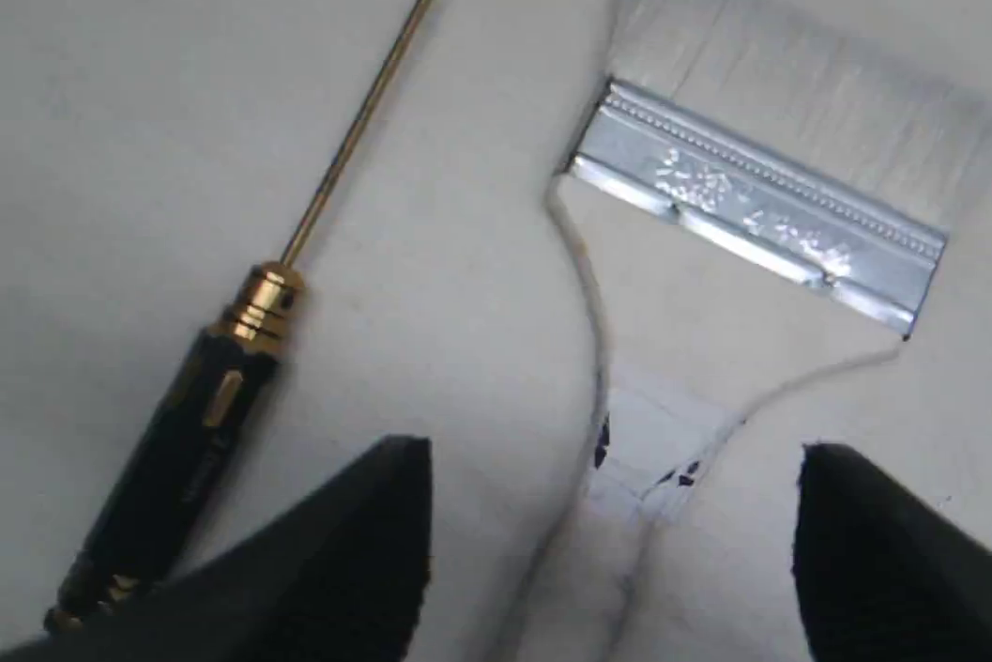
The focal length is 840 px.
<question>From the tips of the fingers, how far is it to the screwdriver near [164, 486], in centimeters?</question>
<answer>10.6</answer>
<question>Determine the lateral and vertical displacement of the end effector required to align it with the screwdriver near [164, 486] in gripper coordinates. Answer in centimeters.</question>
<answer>left 9.2, down 2.7</answer>
